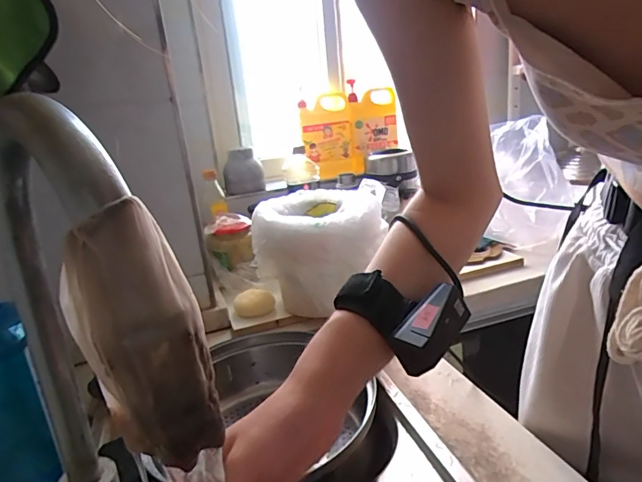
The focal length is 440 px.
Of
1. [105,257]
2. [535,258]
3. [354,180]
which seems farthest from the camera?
[354,180]

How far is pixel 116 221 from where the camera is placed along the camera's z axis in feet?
0.51

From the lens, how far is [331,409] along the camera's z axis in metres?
0.30

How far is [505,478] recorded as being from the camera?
45.0 centimetres

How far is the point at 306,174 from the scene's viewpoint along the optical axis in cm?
109.1

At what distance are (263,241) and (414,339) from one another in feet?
1.57

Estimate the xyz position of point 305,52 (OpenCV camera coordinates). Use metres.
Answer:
(-0.043, -0.500, 1.167)

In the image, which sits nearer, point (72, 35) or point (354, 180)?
point (72, 35)

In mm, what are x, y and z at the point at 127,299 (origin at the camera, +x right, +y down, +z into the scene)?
(-68, 21, 154)

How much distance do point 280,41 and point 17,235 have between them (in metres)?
1.02

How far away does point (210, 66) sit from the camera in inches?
41.19

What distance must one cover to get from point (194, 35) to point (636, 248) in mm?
950

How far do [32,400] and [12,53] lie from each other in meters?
0.36

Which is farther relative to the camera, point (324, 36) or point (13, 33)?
point (324, 36)

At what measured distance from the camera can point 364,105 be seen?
1199mm

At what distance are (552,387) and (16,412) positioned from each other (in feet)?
1.87

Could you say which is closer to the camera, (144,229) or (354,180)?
(144,229)

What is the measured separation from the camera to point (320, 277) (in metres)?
0.74

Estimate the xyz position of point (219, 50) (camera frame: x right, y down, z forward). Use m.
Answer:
(-0.251, -0.467, 1.079)

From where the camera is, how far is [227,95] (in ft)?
3.69

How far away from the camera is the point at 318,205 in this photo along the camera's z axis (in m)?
0.86

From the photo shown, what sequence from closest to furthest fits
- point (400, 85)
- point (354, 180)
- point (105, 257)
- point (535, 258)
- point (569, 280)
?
point (105, 257) → point (400, 85) → point (569, 280) → point (535, 258) → point (354, 180)

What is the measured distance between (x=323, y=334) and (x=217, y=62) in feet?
3.11
